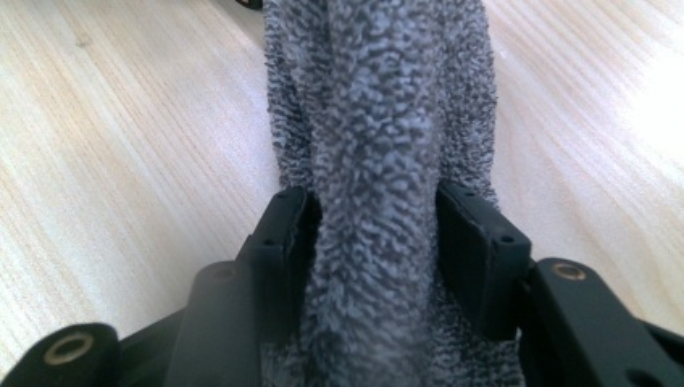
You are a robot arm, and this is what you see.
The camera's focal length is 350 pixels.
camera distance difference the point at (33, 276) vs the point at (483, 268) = 1.3 inches
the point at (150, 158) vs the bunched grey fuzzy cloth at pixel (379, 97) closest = the bunched grey fuzzy cloth at pixel (379, 97)
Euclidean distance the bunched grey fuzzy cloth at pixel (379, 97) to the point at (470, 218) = 1.3 inches
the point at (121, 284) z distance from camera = 4.2 inches
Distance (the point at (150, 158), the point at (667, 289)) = 7.2 inches
